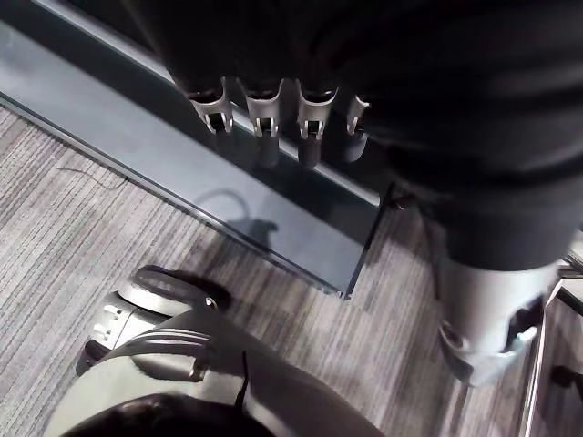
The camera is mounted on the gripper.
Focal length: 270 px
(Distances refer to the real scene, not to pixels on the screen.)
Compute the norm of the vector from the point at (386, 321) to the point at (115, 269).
615 mm.
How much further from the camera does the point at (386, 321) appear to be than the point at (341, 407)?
555 mm.
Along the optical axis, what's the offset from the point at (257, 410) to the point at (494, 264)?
-50 mm.
